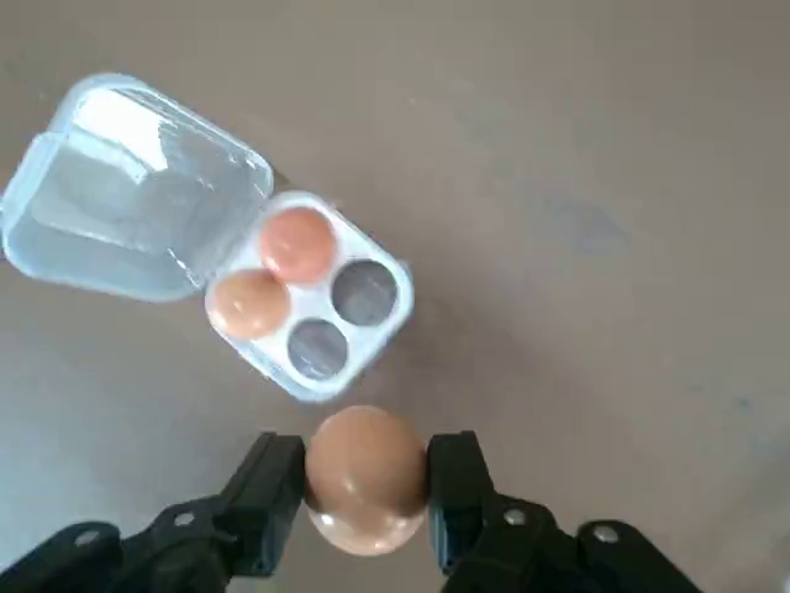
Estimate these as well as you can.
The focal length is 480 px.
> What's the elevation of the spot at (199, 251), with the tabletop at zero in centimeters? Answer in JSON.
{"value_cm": 3}
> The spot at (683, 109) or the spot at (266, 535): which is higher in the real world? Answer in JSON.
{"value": "spot at (266, 535)"}
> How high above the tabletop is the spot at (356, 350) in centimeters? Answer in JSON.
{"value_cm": 3}
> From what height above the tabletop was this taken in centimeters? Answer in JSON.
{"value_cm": 30}
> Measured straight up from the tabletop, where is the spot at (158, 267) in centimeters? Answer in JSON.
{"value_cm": 4}
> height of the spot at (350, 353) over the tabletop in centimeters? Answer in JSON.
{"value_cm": 3}
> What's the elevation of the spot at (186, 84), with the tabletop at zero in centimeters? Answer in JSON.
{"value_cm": 0}
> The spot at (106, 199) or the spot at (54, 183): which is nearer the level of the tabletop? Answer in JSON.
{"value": "spot at (106, 199)"}
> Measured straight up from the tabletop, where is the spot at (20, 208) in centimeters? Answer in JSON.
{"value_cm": 12}
